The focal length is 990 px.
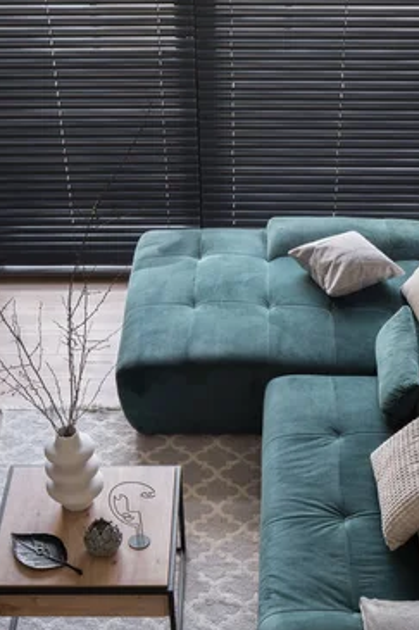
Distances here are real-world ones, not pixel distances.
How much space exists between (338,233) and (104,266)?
1.27 m

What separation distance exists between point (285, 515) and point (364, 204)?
209 centimetres

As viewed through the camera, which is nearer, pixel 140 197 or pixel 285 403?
pixel 285 403

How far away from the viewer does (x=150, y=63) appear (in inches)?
171

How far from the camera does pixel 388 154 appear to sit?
14.8ft

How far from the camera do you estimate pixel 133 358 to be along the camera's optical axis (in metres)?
3.60

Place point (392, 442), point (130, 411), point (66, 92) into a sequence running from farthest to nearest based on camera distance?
point (66, 92)
point (130, 411)
point (392, 442)

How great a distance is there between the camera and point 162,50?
4.31 m

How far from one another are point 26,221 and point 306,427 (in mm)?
2054

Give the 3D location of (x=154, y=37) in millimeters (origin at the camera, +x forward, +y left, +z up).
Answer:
(4287, 238, 1195)

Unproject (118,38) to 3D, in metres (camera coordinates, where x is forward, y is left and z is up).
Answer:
(4.30, 0.40, 1.19)

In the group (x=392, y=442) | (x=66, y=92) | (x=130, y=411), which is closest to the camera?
(x=392, y=442)

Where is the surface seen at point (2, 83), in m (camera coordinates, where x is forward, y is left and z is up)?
(4.40, 0.92, 1.02)

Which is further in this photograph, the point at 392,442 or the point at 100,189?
the point at 100,189

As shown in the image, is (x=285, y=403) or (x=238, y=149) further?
(x=238, y=149)

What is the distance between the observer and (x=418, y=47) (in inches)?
168

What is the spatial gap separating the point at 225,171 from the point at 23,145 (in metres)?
0.93

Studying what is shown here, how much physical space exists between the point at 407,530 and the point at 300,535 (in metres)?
0.32

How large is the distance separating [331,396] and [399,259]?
0.91m

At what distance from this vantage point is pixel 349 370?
355 cm

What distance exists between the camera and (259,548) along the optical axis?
3.10 metres

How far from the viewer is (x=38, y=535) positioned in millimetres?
2855

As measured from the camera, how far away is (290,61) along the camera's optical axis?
4.32 metres
